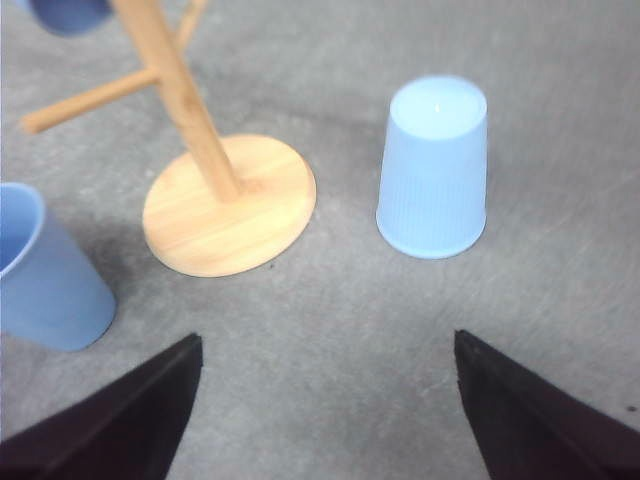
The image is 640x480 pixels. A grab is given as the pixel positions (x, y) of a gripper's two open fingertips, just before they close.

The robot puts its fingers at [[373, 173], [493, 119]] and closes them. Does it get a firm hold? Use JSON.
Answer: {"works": true}

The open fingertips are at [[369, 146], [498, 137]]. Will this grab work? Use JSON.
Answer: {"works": true}

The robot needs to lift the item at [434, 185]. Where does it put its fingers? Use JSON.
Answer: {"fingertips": [[369, 151], [502, 154]]}

